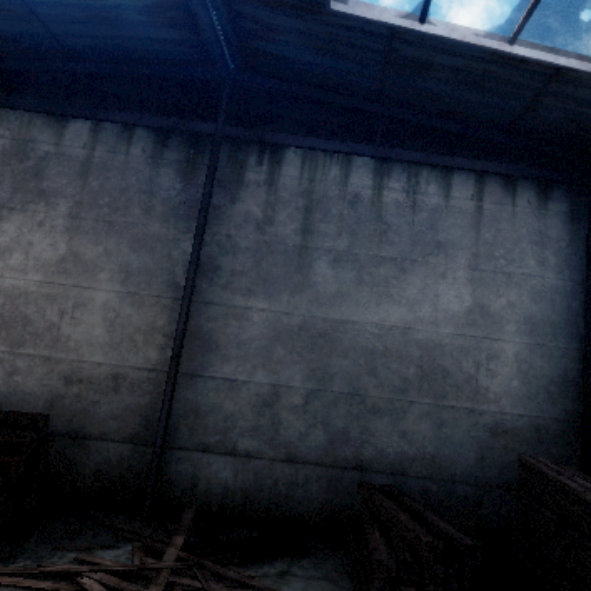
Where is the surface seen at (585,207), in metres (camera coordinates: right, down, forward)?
(6.05, -1.83, 10.38)

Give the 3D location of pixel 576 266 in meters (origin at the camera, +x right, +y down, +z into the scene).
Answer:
(5.74, -0.60, 10.30)

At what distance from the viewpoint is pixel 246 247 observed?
10760 millimetres

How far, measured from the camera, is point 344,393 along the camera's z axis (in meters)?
10.4

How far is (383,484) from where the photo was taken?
9.54 m

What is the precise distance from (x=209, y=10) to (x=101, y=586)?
8.59 m

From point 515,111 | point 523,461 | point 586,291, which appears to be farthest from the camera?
point 586,291

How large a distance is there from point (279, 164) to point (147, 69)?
3.41 m

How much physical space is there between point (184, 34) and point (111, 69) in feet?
7.11

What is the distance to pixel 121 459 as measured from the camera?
34.7ft

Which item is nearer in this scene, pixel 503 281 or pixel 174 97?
pixel 503 281

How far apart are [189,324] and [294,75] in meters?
5.37

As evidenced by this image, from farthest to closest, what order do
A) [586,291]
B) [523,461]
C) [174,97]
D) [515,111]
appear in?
[174,97]
[586,291]
[515,111]
[523,461]

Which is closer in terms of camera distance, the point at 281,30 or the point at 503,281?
the point at 281,30

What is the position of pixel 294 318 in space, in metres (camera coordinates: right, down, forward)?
(0.03, 0.38, 10.59)

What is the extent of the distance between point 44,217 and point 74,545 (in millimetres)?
5866

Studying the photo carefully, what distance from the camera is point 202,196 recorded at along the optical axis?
34.9ft

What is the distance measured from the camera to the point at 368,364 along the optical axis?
34.2 feet

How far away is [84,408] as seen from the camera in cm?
1071

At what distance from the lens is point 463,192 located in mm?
10561

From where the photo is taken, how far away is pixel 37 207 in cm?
1108

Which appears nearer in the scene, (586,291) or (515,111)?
(515,111)

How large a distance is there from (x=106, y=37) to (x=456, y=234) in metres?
7.83
